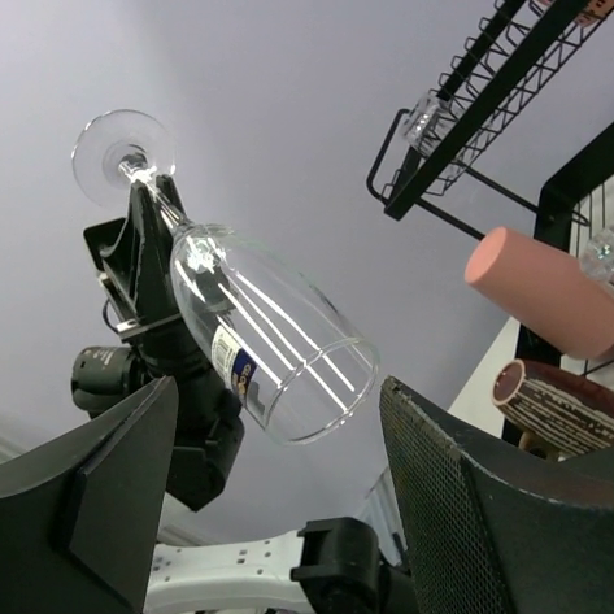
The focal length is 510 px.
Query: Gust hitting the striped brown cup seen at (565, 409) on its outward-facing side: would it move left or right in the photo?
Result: Left.
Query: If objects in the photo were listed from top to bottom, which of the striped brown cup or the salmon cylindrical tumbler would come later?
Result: The striped brown cup.
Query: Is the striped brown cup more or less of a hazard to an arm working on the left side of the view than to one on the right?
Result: Less.
